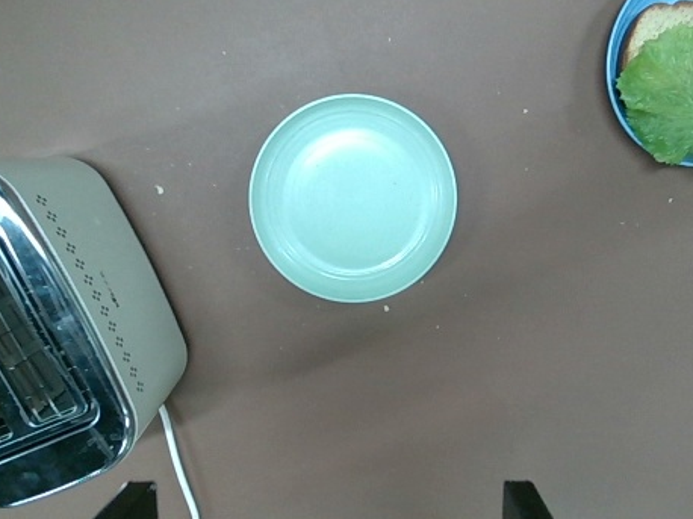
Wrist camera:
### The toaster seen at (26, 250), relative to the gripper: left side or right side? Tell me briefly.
Left!

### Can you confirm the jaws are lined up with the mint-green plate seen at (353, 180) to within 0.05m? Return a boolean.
False

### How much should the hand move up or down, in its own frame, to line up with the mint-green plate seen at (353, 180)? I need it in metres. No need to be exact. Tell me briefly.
Shift 0.11m up.

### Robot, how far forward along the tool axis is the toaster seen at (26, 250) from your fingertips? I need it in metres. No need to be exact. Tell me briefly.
Roughly 0.24m ahead of the tips.

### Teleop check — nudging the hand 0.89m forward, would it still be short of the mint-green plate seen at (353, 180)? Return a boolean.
False

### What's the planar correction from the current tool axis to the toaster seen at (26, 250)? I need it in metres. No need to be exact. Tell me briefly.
Go 0.23m left and 0.06m up.

